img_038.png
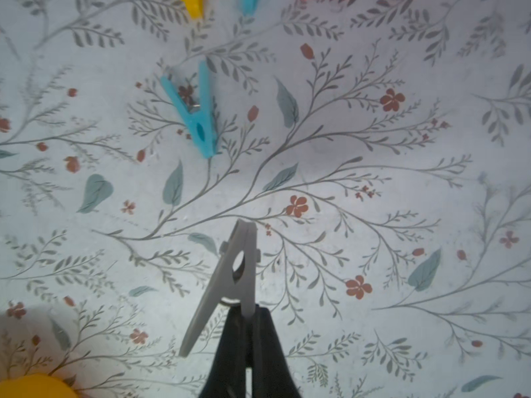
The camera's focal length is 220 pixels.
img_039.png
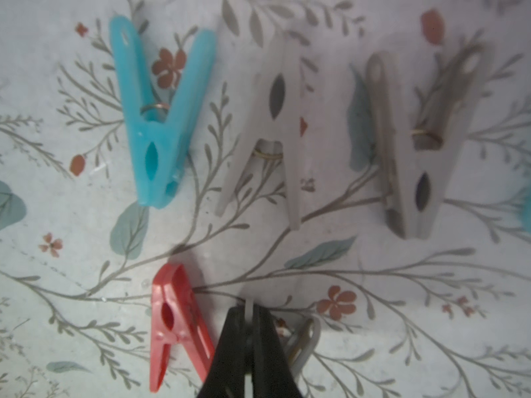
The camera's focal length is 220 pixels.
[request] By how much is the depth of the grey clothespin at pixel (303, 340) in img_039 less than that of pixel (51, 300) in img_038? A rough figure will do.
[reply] 72mm
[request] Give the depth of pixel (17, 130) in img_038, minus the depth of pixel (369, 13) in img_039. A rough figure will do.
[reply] 75mm
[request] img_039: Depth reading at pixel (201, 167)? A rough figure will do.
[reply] Approx. 83mm
